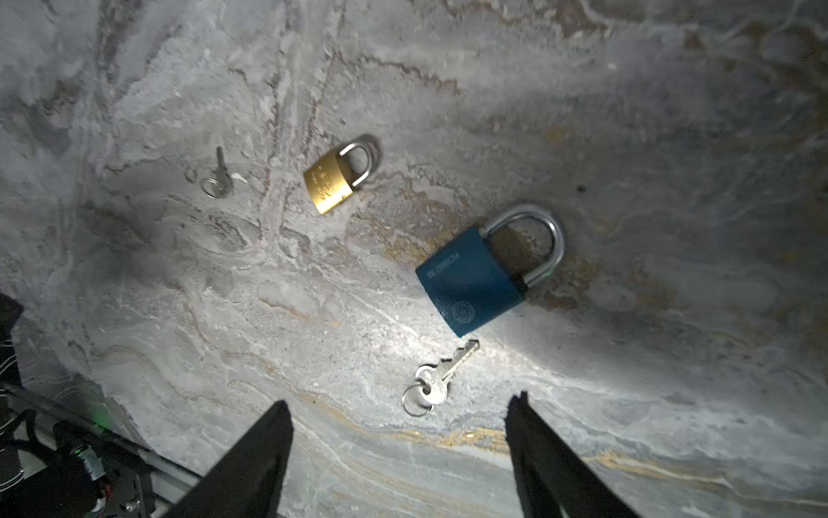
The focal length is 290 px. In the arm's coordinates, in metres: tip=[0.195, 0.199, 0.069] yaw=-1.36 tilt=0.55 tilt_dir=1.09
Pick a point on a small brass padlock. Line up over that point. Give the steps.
Small brass padlock: pixel (329, 177)
Where the gripper would land: (447, 340)
Gap right in the picture ≈ -0.061 m
Gap up in the picture ≈ 0.078 m
Picture right, in the arm's axes = (cos(yaw), sin(yaw)) = (cos(-1.36), sin(-1.36)) = (0.209, -0.978)
Picture up, in the arm's axes = (-sin(yaw), cos(yaw)) = (0.978, 0.209)
Move = gap right × picture right + gap up × picture up = -0.061 × (0.209, -0.978) + 0.078 × (0.978, 0.209) = (0.064, 0.076) m
Target = tip + move = (0.195, 0.199) + (0.064, 0.076) = (0.259, 0.275) m
Length of the move = √(0.064² + 0.076²) = 0.099 m
Lined up before the move (within 0.02 m)? 0.099 ≥ 0.02, so no
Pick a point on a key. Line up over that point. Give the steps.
Key: pixel (435, 376)
Where the gripper would land: (447, 340)
Gap right in the picture ≈ -0.006 m
Gap up in the picture ≈ -0.020 m
Picture right, in the arm's axes = (cos(yaw), sin(yaw)) = (cos(-1.36), sin(-1.36)) = (0.209, -0.978)
Picture up, in the arm's axes = (-sin(yaw), cos(yaw)) = (0.978, 0.209)
Move = gap right × picture right + gap up × picture up = -0.006 × (0.209, -0.978) + (-0.020) × (0.978, 0.209) = (-0.021, 0.002) m
Target = tip + move = (0.195, 0.199) + (-0.021, 0.002) = (0.174, 0.201) m
Length of the move = √((-0.021)² + 0.002²) = 0.021 m
Lined up before the move (within 0.02 m)? 0.021 ≥ 0.02, so no
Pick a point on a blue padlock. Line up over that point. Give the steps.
Blue padlock: pixel (470, 286)
Where the gripper would land: (447, 340)
Gap right in the picture ≈ 0.014 m
Gap up in the picture ≈ 0.031 m
Picture right, in the arm's axes = (cos(yaw), sin(yaw)) = (cos(-1.36), sin(-1.36)) = (0.209, -0.978)
Picture up, in the arm's axes = (-sin(yaw), cos(yaw)) = (0.978, 0.209)
Move = gap right × picture right + gap up × picture up = 0.014 × (0.209, -0.978) + 0.031 × (0.978, 0.209) = (0.033, -0.007) m
Target = tip + move = (0.195, 0.199) + (0.033, -0.007) = (0.228, 0.192) m
Length of the move = √(0.033² + (-0.007)²) = 0.034 m
Lined up before the move (within 0.02 m)? 0.034 ≥ 0.02, so no
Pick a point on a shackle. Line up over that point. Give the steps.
Shackle: pixel (522, 211)
Where the gripper would land: (447, 340)
Gap right in the picture ≈ 0.033 m
Gap up in the picture ≈ 0.063 m
Picture right, in the arm's axes = (cos(yaw), sin(yaw)) = (cos(-1.36), sin(-1.36)) = (0.209, -0.978)
Picture up, in the arm's axes = (-sin(yaw), cos(yaw)) = (0.978, 0.209)
Move = gap right × picture right + gap up × picture up = 0.033 × (0.209, -0.978) + 0.063 × (0.978, 0.209) = (0.069, -0.019) m
Target = tip + move = (0.195, 0.199) + (0.069, -0.019) = (0.264, 0.180) m
Length of the move = √(0.069² + (-0.019)²) = 0.072 m
Lined up before the move (within 0.02 m)? 0.072 ≥ 0.02, so no
